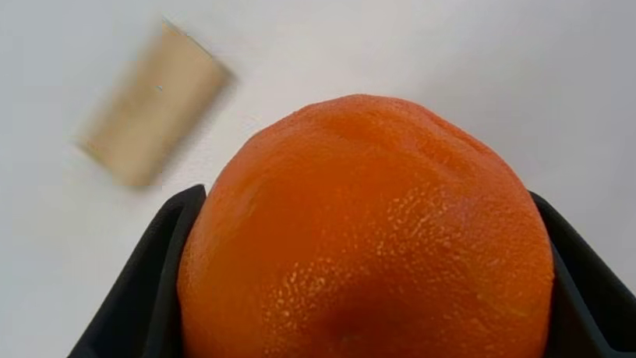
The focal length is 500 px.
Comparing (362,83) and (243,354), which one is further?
(362,83)

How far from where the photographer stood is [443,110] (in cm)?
20.5

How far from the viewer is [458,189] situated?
0.07m

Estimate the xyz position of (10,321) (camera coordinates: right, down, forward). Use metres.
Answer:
(-0.138, 0.064, 0.219)

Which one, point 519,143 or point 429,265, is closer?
point 429,265

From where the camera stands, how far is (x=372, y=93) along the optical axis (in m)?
0.21

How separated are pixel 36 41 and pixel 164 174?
0.249ft

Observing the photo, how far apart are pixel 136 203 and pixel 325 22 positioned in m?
0.11

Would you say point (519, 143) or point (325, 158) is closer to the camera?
point (325, 158)

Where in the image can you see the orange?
(365,286)

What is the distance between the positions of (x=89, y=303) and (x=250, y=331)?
17.5cm

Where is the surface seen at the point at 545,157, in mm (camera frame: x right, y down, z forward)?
(92, -9, 203)

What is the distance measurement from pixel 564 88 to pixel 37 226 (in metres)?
0.23

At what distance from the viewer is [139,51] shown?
0.691 ft

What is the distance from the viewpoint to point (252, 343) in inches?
2.80

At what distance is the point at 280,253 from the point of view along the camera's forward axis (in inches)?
2.82

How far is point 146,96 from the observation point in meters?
0.20

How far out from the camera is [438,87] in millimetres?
205
